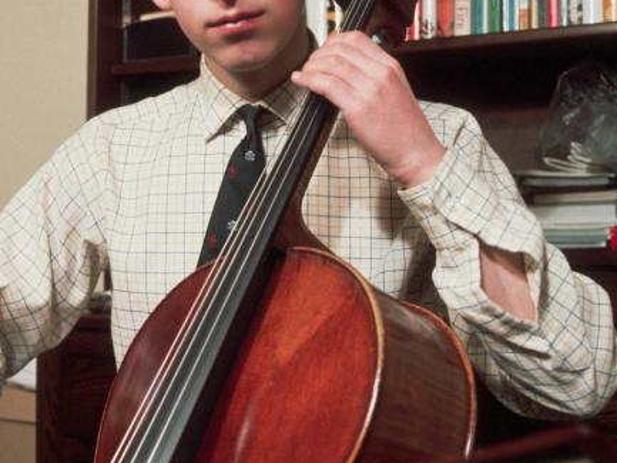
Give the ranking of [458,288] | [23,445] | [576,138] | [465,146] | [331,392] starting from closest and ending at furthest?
[331,392] → [458,288] → [465,146] → [576,138] → [23,445]

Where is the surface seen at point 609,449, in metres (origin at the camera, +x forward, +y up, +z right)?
(0.35, -0.07, 0.10)

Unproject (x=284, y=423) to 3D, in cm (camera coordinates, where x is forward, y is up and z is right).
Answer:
(75, -14, -2)

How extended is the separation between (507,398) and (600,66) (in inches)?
26.7

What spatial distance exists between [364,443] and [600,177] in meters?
0.84

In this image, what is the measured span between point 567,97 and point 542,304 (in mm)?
678

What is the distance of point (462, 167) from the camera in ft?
2.96

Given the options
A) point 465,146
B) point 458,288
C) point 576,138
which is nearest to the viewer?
point 458,288

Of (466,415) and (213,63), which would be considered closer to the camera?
(466,415)

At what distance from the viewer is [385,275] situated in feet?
3.53

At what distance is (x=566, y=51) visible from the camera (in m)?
1.51

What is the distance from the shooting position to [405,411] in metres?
0.74

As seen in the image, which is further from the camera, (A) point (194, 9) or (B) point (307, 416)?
(A) point (194, 9)

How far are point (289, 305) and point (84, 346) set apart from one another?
794 millimetres

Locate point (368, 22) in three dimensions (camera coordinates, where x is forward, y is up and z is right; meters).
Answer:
(0.99, 0.20, 0.06)

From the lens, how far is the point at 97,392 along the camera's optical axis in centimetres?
152

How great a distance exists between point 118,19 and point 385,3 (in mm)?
853

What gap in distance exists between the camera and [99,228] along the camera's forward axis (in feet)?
3.92

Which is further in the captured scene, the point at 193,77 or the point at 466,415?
the point at 193,77

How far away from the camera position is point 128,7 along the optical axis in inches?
68.7

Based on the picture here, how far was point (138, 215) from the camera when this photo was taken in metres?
1.14

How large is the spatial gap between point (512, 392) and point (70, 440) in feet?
2.62

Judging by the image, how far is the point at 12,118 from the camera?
6.67 ft
